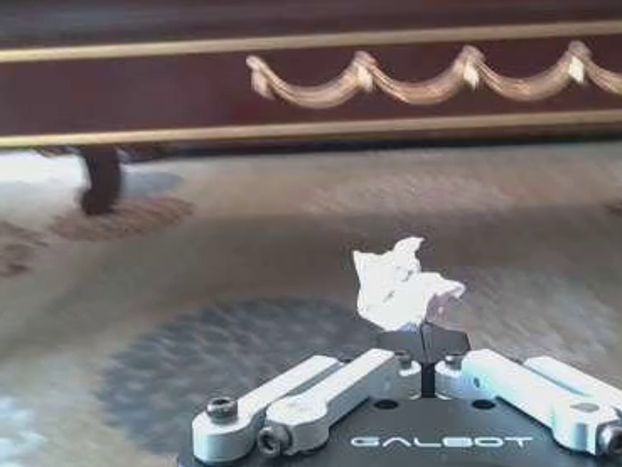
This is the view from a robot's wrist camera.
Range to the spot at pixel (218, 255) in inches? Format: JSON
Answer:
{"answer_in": 48.4}
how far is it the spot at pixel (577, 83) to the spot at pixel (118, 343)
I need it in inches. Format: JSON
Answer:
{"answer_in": 27.0}
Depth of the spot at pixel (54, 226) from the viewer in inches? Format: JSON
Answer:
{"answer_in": 57.2}
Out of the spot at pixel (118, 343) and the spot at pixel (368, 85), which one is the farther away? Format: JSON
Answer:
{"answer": "spot at pixel (118, 343)"}
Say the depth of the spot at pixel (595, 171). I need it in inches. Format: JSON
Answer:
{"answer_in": 60.0}
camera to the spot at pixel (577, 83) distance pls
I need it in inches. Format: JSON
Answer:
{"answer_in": 25.2}
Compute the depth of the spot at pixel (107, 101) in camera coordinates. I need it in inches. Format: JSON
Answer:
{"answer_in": 27.9}
